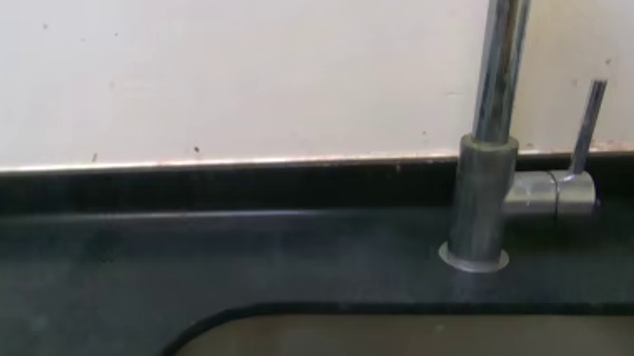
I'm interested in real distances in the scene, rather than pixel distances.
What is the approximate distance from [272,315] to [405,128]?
20.8cm

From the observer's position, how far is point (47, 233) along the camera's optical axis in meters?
0.466

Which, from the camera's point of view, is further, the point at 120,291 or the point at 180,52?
the point at 180,52

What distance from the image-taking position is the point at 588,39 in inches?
18.81

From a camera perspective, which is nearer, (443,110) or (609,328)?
(609,328)

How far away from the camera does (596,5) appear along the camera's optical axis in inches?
18.46

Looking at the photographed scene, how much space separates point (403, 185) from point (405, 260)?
88 millimetres

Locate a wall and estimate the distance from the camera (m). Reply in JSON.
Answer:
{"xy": [198, 30], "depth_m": 0.446}

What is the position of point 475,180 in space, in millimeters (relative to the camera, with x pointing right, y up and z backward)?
(105, -3, -392)

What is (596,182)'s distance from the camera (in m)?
0.509

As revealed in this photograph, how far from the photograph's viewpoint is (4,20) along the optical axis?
1.425 feet

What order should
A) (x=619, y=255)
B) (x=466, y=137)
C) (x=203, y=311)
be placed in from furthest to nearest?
(x=619, y=255) > (x=466, y=137) > (x=203, y=311)

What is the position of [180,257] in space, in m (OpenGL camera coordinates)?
(-0.110, -0.064, -0.427)

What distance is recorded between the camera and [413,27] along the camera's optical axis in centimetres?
45.4

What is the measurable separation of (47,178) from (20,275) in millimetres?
108

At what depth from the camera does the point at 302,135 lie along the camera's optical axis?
0.484m

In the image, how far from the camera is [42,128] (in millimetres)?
472

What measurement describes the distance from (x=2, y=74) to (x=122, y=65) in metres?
0.111
